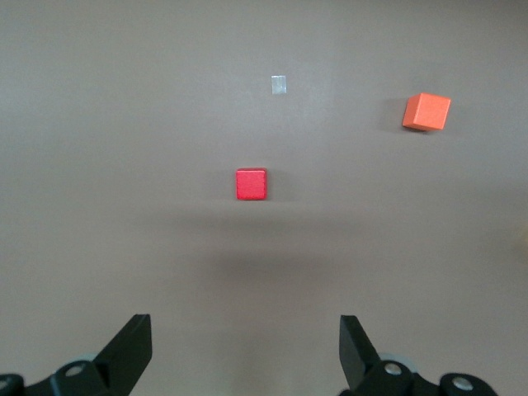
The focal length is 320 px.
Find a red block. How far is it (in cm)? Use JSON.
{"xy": [252, 184], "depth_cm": 52.5}
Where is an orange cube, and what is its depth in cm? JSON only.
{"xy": [426, 111], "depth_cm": 50.4}
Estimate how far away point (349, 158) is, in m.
0.565
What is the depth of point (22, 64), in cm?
54.9
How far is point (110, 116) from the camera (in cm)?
56.1
